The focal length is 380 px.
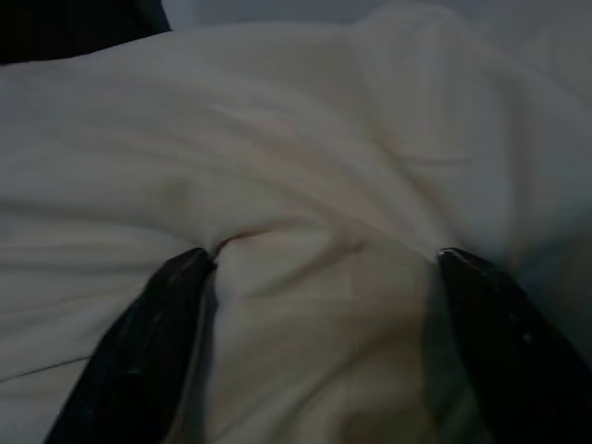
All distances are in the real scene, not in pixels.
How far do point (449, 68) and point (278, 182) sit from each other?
0.066 meters

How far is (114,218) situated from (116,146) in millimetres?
24

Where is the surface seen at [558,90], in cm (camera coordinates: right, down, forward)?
(7.8, -3.9, 11.2)

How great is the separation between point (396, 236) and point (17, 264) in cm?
10.6

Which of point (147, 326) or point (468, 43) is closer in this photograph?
point (147, 326)

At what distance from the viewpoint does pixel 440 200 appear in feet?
0.356

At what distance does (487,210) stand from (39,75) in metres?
0.160

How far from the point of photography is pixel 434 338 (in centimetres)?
9.7

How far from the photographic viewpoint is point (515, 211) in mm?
101

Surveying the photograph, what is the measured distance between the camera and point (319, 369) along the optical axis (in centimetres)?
8.9

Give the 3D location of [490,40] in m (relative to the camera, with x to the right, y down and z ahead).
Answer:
(0.065, -0.061, 0.127)

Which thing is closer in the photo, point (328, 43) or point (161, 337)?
point (161, 337)

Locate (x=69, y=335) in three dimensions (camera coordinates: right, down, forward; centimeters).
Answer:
(-5.8, 2.9, 9.6)

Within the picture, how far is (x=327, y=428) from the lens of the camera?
0.084 metres

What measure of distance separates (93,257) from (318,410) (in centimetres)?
7.1

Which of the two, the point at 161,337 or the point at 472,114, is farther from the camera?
the point at 472,114

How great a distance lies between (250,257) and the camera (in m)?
0.101

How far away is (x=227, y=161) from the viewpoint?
0.372 ft

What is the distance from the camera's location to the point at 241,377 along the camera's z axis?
3.49 inches

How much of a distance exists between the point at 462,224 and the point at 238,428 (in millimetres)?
78

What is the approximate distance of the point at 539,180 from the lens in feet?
0.331
